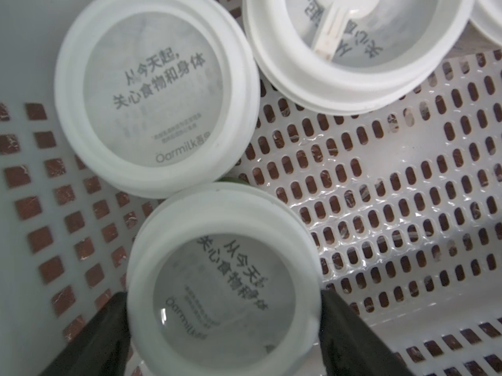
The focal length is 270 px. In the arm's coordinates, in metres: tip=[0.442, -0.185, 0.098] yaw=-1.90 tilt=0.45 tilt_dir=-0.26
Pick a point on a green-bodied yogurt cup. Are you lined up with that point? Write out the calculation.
Green-bodied yogurt cup: at (213, 244)
Where the gripper would land: (223, 302)
Offset right in the picture ≈ -0.003 m
Offset up in the picture ≈ 0.022 m
Picture right, in the arm's axes = (cos(yaw), sin(yaw)) = (cos(-1.90), sin(-1.90)) = (-0.323, -0.946)
Picture up, in the arm's axes = (-sin(yaw), cos(yaw)) = (0.946, -0.323)
Move = offset right × picture right + offset up × picture up = -0.003 × (-0.323, -0.946) + 0.022 × (0.946, -0.323) = (0.022, -0.004) m
Target = tip + move = (0.442, -0.185) + (0.022, -0.004) = (0.464, -0.189) m
Length of the move = √(0.022² + (-0.004)²) = 0.022 m
Lined up (within 0.02 m)? 0.022 ≥ 0.02, so no
